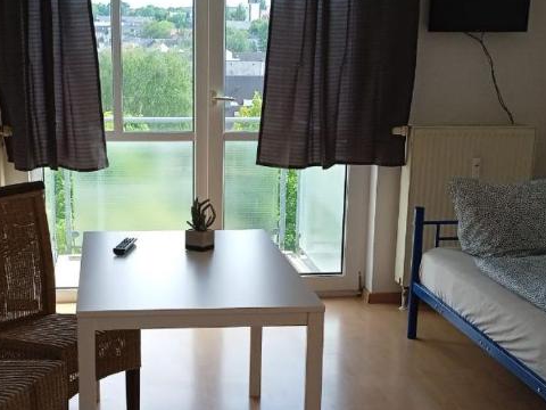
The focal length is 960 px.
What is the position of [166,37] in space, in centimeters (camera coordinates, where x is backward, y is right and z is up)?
(-506, -56, 87)

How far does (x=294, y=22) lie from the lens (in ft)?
16.2

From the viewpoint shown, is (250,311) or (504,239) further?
(504,239)

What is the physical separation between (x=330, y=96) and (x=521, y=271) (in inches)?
58.7

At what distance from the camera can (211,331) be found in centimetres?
470

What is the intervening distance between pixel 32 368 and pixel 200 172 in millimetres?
2436

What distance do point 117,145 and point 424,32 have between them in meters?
1.72

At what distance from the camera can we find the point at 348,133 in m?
5.07

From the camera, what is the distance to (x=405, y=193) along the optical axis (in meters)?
5.20

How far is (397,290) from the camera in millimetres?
5411

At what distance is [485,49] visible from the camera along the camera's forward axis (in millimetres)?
5254

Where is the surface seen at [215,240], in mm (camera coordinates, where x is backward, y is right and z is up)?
(-3583, -215, -135)

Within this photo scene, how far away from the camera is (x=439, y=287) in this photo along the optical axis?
14.5ft

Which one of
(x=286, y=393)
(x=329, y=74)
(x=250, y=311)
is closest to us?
(x=250, y=311)

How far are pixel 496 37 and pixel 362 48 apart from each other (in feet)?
2.57

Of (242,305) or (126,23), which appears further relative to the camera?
(126,23)

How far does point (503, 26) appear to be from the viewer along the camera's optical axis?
5.09 m

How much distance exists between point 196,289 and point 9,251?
843mm

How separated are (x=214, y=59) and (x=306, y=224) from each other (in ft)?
3.43

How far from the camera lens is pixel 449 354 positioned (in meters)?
4.54

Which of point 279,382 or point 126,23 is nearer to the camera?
point 279,382

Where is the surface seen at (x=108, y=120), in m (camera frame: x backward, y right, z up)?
(-5.09, -0.87, 0.44)

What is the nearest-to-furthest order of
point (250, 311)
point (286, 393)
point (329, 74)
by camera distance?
1. point (250, 311)
2. point (286, 393)
3. point (329, 74)
